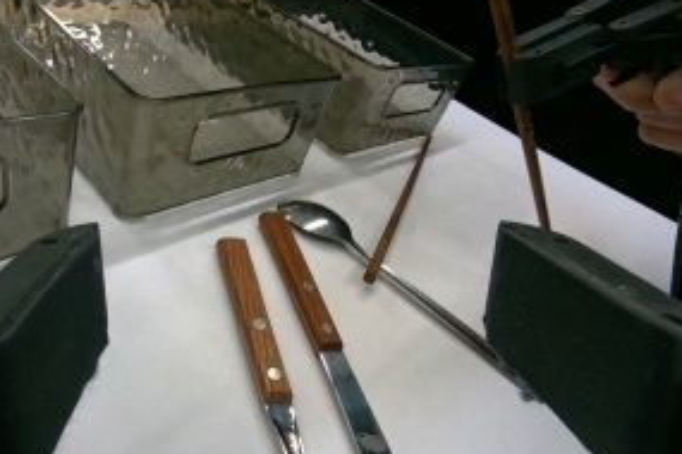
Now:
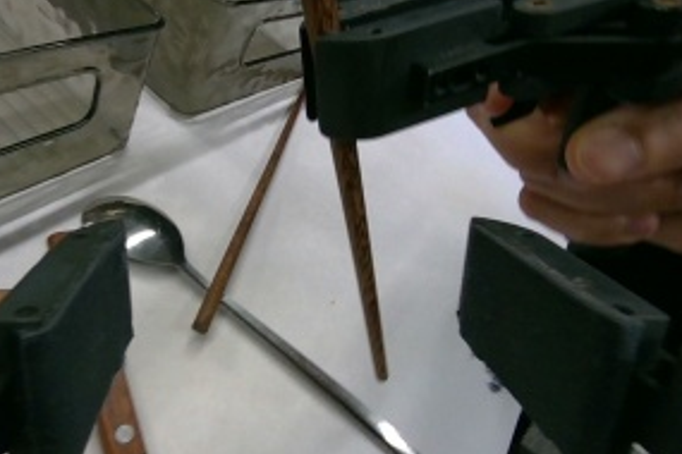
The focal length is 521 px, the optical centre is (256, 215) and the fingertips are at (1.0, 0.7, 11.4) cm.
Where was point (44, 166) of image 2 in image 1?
[253, 172]
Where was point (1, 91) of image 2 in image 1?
[248, 110]
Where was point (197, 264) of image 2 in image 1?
[361, 243]
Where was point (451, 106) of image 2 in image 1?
[580, 81]
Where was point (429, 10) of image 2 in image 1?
[563, 36]
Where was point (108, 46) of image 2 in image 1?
[306, 89]
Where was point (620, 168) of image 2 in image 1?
out of view
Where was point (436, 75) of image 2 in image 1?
[570, 66]
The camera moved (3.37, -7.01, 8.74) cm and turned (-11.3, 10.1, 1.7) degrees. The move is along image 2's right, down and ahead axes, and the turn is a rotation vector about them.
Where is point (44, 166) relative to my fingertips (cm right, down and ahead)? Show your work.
Match in image 1: (253, 172)
Lens distortion: small
With the camera's turn undone = (253, 172) rotated by (11.3, -10.1, -1.7) degrees = (155, 65)
Shift in x = 155 - 44 = 111 px
Pixels from centre = 155 - 256 = -101 px
Depth = (focal length * move right - pixels from centre * move ahead) / shift = (521 * 3.37 - (-101) * 8.74) / 111 = (1755.77 - (-882.74)) / 111 = 2638.51 / 111 = 23.8 cm
Right of the camera = (x - centre x) * depth / focal length = (44 - 256) * 23.8 / 521 = -9.7 cm
Down from the camera = (y - centre y) * depth / focal length = (166 - 215) * 23.8 / 521 = -2.2 cm
From the fingertips = (right, down, depth) - fingertips = (-9.7, -2.2, 23.8) - (1.0, 0.7, 11.4) = (-10.7, -2.9, 12.4) cm
Is that point where the fingertips would close? no
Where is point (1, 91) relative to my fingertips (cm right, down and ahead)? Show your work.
Match in image 1: (248, 110)
Lens distortion: small
With the camera's turn undone = (248, 110) rotated by (11.3, -10.1, -1.7) degrees = (146, -5)
Shift in x = 146 - 1 = 145 px
Pixels from centre = 146 - 256 = -110 px
Depth = (focal length * move right - pixels from centre * move ahead) / shift = (521 * 3.37 - (-110) * 8.74) / 145 = (1755.77 - (-961.4)) / 145 = 2717.17 / 145 = 18.7 cm
Right of the camera = (x - centre x) * depth / focal length = (1 - 256) * 18.7 / 521 = -9.2 cm
Down from the camera = (y - centre y) * depth / focal length = (91 - 215) * 18.7 / 521 = -4.5 cm
From the fingertips = (right, down, depth) - fingertips = (-9.2, -4.5, 18.7) - (1.0, 0.7, 11.4) = (-10.2, -5.2, 7.3) cm
Is that point where the fingertips would close? no
